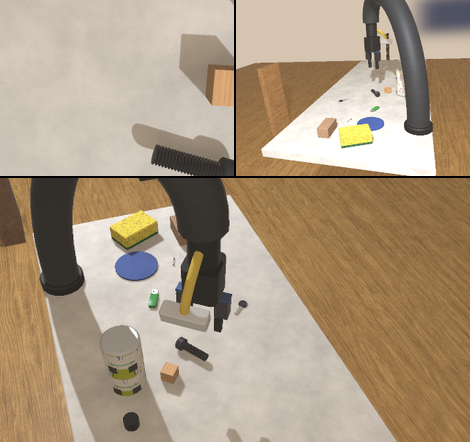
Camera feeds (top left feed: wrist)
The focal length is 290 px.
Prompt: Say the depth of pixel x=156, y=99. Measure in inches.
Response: Around 8.8 in.

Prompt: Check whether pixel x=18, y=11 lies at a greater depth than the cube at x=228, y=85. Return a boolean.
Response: True

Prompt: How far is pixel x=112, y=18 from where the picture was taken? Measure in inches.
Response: Around 8.5 in.

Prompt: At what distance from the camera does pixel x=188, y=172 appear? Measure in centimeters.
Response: Around 21.6 cm.

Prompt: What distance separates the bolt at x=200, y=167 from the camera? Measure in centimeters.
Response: Around 21.3 cm.

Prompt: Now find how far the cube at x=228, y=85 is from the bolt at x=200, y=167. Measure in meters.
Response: Around 0.066 m.

